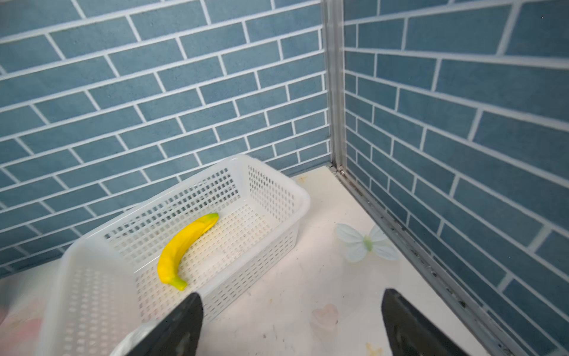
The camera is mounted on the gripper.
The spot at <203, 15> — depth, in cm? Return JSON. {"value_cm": 36}
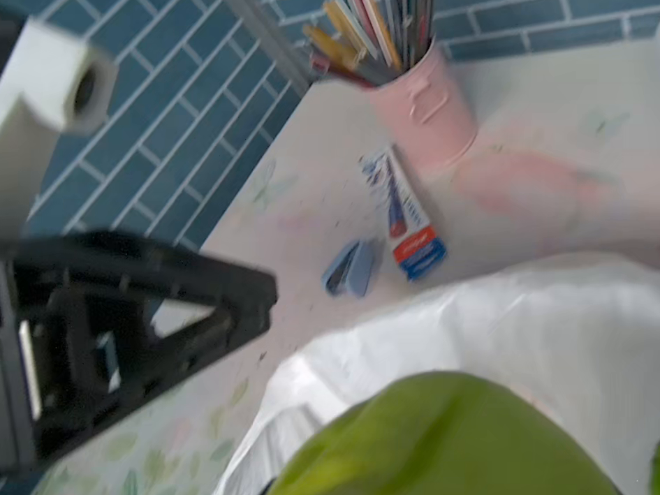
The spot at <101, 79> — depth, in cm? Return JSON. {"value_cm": 18}
